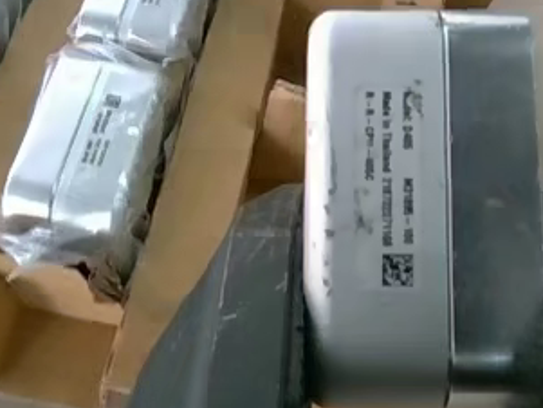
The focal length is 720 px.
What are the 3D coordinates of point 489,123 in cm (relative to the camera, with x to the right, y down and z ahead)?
(2.2, -0.8, 7.0)

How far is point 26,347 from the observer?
0.165m

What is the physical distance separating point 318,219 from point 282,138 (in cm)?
10.5

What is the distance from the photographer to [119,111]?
0.153 meters

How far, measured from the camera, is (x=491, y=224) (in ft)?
0.226

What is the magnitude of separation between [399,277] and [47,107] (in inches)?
4.13

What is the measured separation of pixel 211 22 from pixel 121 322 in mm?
82

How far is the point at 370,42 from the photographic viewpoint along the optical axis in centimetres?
7.4

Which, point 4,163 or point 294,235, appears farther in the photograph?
point 4,163

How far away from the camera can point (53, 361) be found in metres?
0.164

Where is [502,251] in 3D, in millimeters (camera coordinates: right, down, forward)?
(23, 5, 69)

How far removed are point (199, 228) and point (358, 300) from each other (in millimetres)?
90

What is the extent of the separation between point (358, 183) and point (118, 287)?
0.088 m

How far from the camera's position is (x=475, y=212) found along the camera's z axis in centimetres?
6.9

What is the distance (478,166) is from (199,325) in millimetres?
31

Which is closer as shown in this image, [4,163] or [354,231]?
[354,231]

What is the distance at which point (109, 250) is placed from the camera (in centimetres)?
14.3

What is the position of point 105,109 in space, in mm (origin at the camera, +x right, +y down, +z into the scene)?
(-35, -20, 153)

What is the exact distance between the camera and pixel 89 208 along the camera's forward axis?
0.143m

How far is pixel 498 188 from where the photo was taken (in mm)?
69

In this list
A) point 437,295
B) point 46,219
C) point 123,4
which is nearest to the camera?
point 437,295

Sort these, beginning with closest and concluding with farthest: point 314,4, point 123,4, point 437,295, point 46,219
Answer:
1. point 437,295
2. point 46,219
3. point 123,4
4. point 314,4

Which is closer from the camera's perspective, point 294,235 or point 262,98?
point 294,235
